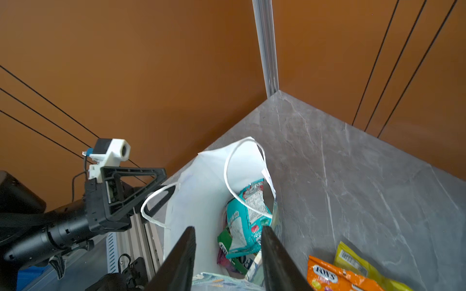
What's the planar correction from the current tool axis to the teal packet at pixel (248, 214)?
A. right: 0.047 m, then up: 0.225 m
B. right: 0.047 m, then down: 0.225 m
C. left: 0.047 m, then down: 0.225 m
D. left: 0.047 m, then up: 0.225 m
B. right: 0.047 m, then down: 0.225 m
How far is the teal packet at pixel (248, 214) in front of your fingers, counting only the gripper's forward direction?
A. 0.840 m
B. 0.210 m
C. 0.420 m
B. 0.210 m
